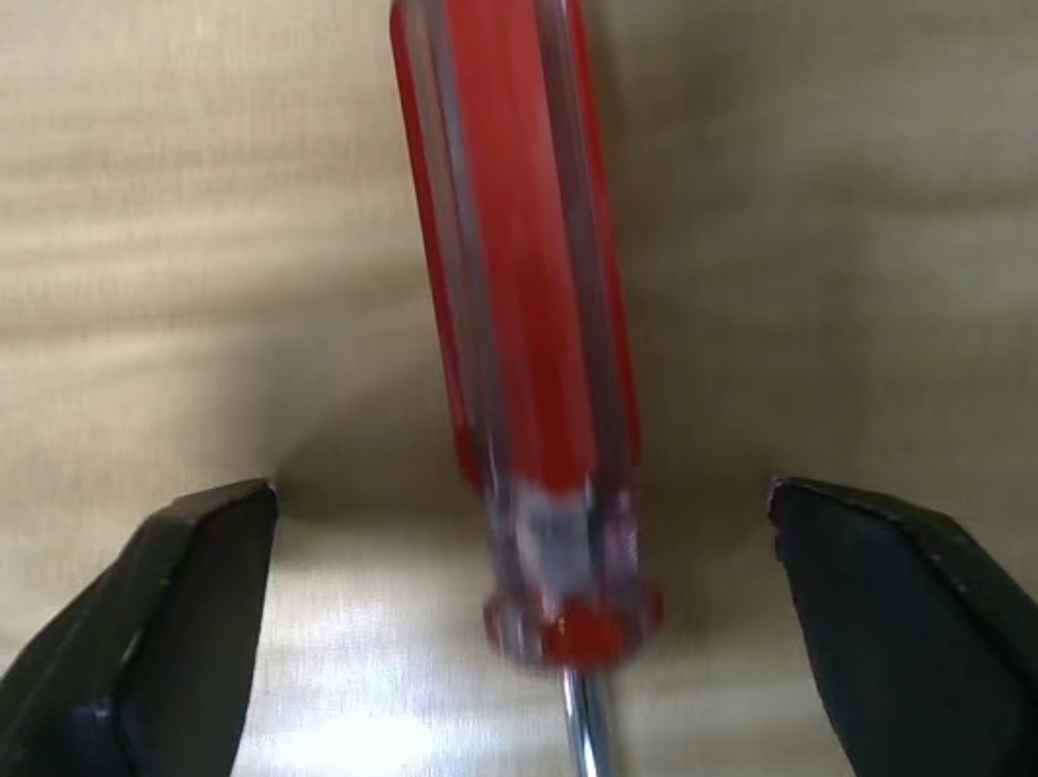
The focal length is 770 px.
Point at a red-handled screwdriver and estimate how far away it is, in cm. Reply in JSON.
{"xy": [519, 320], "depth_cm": 8.2}
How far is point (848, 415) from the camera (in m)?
0.101
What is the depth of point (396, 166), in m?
0.101
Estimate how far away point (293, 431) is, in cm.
10.4
